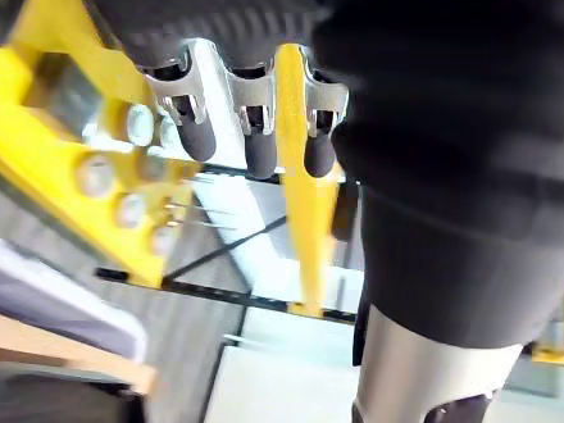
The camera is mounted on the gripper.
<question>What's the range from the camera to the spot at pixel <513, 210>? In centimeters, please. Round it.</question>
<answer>It's roughly 5 cm from the lens.</answer>
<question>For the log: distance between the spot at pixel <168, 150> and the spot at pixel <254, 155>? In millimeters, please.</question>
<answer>Close to 996 mm.</answer>
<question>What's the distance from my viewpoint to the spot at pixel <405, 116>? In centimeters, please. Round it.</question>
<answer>Roughly 6 cm.</answer>
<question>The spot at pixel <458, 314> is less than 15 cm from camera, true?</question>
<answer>yes</answer>
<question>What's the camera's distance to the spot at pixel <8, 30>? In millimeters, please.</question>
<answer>Close to 625 mm.</answer>
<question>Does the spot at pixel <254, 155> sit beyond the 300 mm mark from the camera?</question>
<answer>no</answer>
